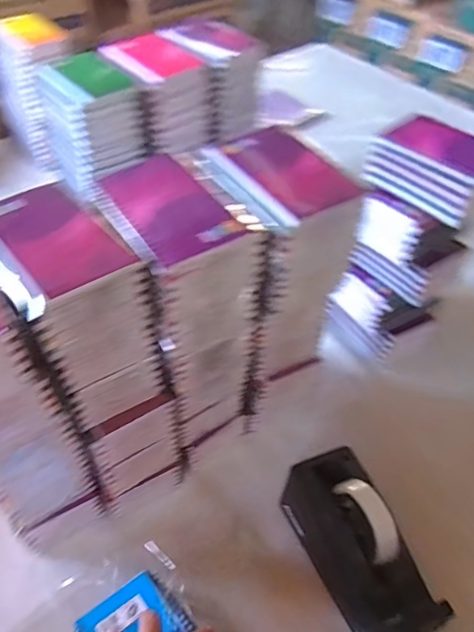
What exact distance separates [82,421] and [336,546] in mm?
282

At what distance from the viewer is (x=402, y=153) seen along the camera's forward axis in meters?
0.630

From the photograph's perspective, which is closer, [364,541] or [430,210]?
[364,541]

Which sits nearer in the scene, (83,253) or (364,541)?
(83,253)

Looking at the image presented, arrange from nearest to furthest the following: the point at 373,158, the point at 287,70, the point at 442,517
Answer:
1. the point at 442,517
2. the point at 373,158
3. the point at 287,70

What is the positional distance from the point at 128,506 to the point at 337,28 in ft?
6.913

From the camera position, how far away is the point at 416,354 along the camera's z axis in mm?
800

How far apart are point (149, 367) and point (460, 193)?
39.1 centimetres

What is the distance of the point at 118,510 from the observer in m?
0.541

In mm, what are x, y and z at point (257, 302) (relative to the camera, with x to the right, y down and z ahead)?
(17, -9, 475)

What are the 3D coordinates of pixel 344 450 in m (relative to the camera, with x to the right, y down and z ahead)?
(0.119, 0.151, 0.552)

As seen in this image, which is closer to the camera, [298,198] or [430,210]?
[298,198]

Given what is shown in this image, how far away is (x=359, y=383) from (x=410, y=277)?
15.0 cm

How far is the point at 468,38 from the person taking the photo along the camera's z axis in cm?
184.9

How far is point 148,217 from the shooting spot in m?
0.415

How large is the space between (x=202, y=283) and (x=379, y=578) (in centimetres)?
32.6

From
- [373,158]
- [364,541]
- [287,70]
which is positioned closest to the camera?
[364,541]

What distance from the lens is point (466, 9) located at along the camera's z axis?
182.7cm

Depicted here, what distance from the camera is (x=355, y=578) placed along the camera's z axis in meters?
0.466

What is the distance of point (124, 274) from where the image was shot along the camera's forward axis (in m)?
0.371

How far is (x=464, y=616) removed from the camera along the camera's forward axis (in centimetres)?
51.6

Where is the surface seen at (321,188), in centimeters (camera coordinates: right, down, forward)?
(6.6, -9.8, 44.4)

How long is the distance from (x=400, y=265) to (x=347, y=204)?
0.246 meters
